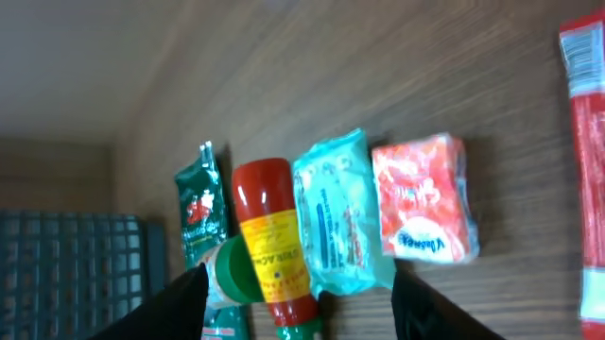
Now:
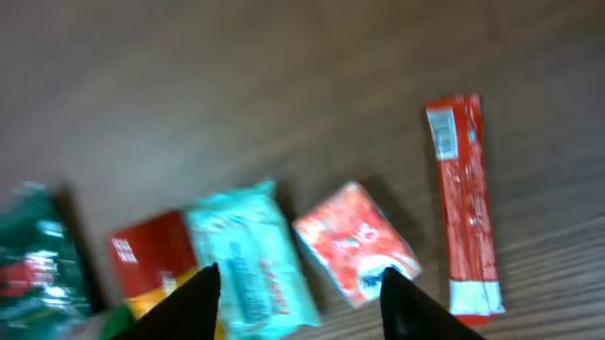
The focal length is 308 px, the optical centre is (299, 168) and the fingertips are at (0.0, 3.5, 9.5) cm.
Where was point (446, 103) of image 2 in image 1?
[591, 19]
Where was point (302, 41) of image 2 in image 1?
out of view
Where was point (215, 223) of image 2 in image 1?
[309, 169]
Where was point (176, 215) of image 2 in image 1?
[284, 162]
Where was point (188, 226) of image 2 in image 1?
[292, 172]
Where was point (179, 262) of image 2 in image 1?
[280, 202]
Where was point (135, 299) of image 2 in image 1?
[243, 224]
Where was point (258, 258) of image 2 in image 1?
[343, 207]
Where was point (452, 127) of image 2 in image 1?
[597, 48]
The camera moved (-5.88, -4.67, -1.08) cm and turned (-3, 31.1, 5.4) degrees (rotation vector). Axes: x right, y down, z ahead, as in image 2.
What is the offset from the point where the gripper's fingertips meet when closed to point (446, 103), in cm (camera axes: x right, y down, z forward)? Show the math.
In image 1: (591, 19)
Lens distortion: small
Corrected for the turn = (591, 19) rotated by (3, -31.1, -5.4) degrees = (359, 26)
Parallax in x = 359 - 446 = -87 px
Pixels from centre = 359 - 299 = 60 px
Depth = (focal length · move right - pixels from centre · move ahead) / parallax = (308 · (-5.88) - 60 · (-1.08)) / (-87) = (-1811.04 - (-64.8)) / (-87) = -1746.24 / (-87) = 20.1 cm
Right of the camera = (x - centre x) · depth / focal length = (446 - 299) · 20.1 / 308 = 9.6 cm
Down from the camera = (y - centre y) · depth / focal length = (103 - 168) · 20.1 / 308 = -4.2 cm
Offset = (right, down, depth) - fingertips = (9.6, -4.2, 20.1) - (0.0, 3.5, 9.5) = (9.6, -7.7, 10.6) cm
If I closed now, would that point be between the fingertips? no
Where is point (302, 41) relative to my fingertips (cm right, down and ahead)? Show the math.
In image 1: out of view, so can't triangulate
Estimated depth ≈ 23.6 cm
Right of the camera ≈ 0.3 cm
Down from the camera ≈ -9.9 cm
Offset = (right, down, depth) - fingertips = (0.3, -9.9, 23.6) - (0.0, 3.5, 9.5) = (0.3, -13.4, 14.1) cm
If I closed now, would that point be between the fingertips? no
